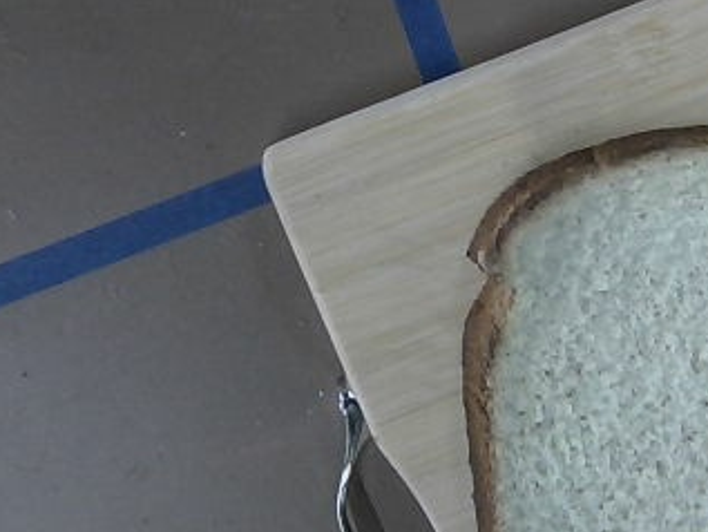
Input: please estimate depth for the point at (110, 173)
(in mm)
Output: It's 257 millimetres away.
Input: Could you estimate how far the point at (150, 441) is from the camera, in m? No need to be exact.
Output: 0.28 metres, roughly.
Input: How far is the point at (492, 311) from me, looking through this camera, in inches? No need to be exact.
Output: 10 inches from the camera.
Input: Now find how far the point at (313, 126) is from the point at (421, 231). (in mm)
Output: Looks like 37 millimetres.
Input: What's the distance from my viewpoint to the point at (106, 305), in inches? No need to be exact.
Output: Somewhere near 10 inches.
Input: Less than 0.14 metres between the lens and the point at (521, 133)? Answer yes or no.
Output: no
